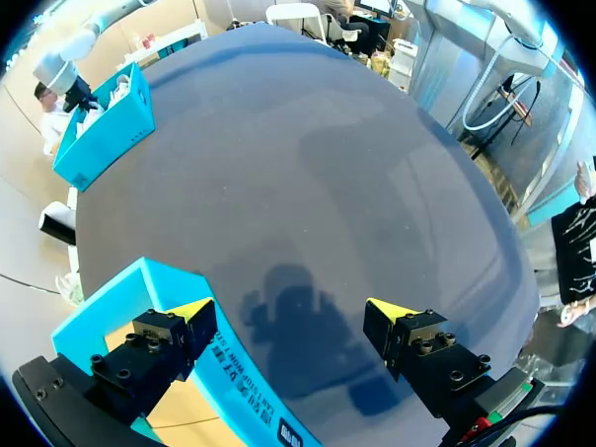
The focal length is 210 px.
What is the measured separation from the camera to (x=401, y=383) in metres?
0.229

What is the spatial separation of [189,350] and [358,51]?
101.17 inches

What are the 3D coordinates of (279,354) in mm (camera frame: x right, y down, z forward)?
(-24, 186, 253)

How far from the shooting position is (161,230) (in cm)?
31.5

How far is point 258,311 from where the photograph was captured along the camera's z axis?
27.5 centimetres

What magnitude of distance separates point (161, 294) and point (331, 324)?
221 mm

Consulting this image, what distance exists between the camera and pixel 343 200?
33.4 centimetres

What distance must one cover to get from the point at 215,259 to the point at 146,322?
24.9 centimetres

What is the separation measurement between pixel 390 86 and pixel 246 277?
0.606m

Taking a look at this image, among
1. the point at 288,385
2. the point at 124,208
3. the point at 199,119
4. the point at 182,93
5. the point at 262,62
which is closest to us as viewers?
the point at 288,385

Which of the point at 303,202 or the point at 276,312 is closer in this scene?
the point at 276,312

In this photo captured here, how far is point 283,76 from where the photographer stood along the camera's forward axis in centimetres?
46.4

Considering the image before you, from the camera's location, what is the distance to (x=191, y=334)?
77 mm

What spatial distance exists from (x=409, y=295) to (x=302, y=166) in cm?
28.2

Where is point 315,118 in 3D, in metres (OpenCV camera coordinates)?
(0.038, -0.220, 0.400)

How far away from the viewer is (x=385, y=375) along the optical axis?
0.777 feet

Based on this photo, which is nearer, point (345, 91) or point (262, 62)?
point (345, 91)

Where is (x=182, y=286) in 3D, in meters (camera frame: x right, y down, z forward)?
(-0.131, 0.072, 0.203)

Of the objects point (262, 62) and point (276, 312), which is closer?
point (276, 312)

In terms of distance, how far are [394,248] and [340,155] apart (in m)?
0.190

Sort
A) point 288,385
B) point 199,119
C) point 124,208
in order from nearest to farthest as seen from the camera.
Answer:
point 288,385, point 124,208, point 199,119

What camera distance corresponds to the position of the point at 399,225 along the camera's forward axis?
0.320 meters

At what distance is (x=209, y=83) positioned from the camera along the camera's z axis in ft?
1.532
